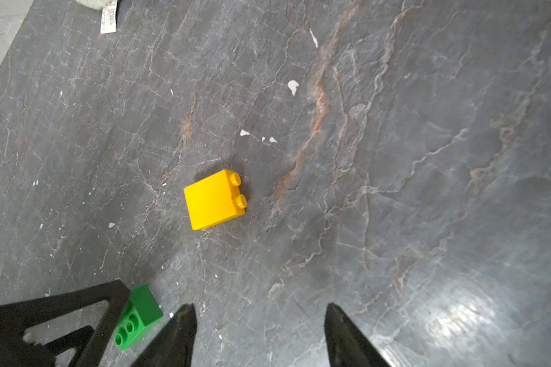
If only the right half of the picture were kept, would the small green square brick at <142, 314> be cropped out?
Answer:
Yes.
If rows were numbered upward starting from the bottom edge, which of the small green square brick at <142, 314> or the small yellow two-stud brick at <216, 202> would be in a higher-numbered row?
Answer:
The small yellow two-stud brick.
